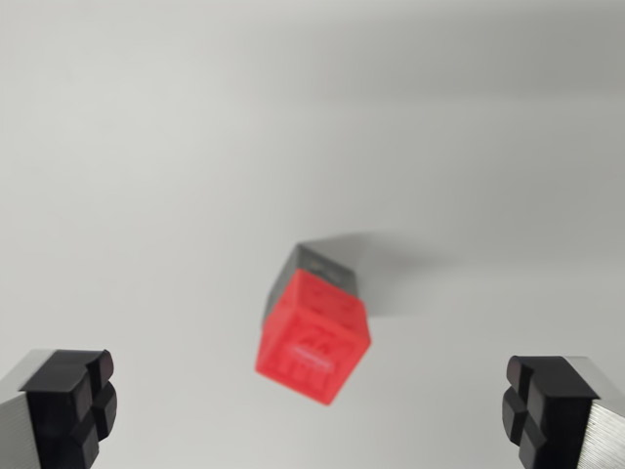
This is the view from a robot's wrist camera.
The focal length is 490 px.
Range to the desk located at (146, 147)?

14.7 in

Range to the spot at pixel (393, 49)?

13.7 in

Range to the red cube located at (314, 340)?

11.9 in

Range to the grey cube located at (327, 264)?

15.4 in

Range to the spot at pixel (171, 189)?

15.1 in

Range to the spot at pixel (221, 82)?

14.0 in

